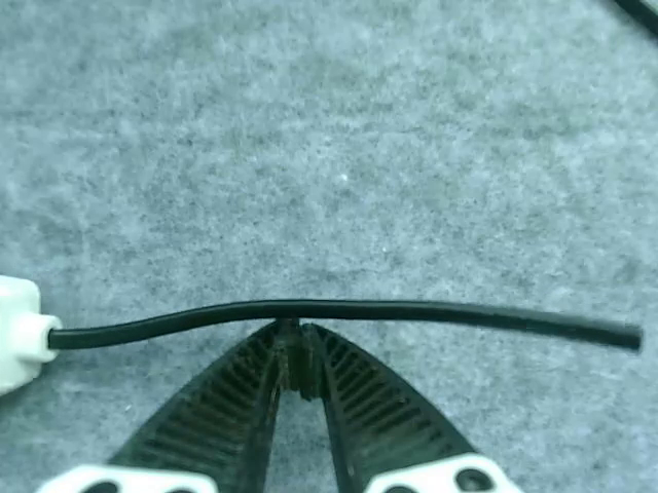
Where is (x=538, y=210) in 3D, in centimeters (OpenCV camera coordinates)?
(5.6, -1.1, 13.3)

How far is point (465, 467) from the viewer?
0.254 feet

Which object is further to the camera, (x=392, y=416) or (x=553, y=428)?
(x=553, y=428)

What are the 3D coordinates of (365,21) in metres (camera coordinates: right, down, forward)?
(0.007, -0.066, 0.137)

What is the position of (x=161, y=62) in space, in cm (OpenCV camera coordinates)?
(-5.2, -5.4, 13.6)

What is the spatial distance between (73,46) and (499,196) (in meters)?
0.13

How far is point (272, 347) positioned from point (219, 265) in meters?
0.03

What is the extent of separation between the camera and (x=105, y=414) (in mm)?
129

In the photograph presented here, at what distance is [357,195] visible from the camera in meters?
0.13

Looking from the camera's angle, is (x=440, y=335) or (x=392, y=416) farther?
(x=440, y=335)

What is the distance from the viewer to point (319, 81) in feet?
0.44

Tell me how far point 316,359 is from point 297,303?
0.052 feet

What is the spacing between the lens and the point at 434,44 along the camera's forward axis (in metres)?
0.14

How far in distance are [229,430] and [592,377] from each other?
10.1cm

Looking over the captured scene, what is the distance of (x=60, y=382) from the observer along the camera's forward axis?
0.13 meters

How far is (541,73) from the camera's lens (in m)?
0.14

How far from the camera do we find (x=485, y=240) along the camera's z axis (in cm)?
13.2

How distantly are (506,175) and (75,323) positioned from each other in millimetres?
129

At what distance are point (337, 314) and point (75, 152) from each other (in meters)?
0.09

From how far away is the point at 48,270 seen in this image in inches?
5.17
